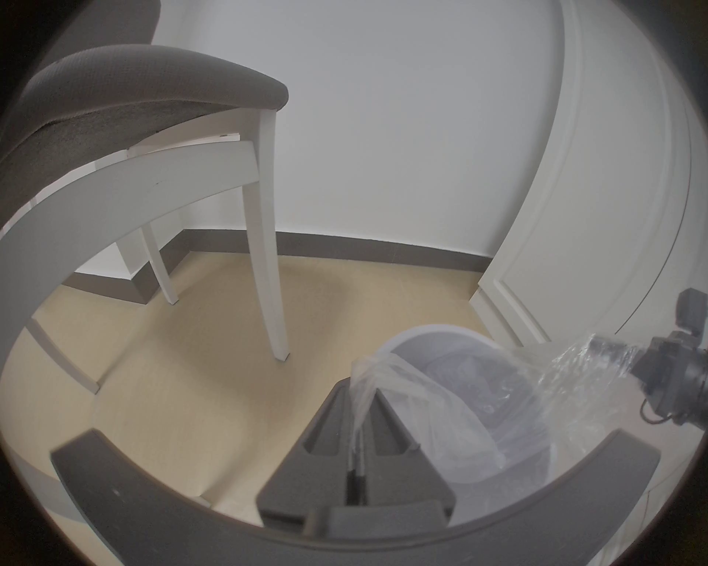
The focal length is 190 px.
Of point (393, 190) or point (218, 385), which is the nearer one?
point (218, 385)

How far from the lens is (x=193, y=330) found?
1.225 ft

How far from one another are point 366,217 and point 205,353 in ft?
1.960

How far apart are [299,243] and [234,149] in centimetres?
54.0

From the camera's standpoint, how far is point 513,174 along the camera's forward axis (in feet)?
1.741

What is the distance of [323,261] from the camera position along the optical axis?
0.683m

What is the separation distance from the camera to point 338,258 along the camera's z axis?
2.321 feet

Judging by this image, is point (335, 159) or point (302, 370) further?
point (335, 159)

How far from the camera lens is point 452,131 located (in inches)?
17.54

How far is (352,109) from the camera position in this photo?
15.78 inches

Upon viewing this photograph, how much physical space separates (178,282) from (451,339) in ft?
2.371

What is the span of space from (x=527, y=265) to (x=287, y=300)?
67.2 cm

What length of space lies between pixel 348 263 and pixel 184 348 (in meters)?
0.569

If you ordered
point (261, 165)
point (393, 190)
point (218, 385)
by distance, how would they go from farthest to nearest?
point (393, 190) > point (218, 385) > point (261, 165)

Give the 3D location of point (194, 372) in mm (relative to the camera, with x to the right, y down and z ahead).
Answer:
(-334, 187, 302)

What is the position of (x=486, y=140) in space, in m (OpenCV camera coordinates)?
(0.443, -0.479, 0.456)

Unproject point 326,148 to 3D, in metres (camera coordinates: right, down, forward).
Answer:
(-0.077, -0.381, 0.463)

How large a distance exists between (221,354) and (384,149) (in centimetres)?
67.8

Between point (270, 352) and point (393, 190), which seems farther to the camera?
point (393, 190)

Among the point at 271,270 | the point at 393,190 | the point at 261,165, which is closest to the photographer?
the point at 261,165

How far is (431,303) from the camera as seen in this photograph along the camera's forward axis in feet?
1.994

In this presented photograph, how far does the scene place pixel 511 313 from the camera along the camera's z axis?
446 millimetres

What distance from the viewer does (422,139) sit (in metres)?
0.464
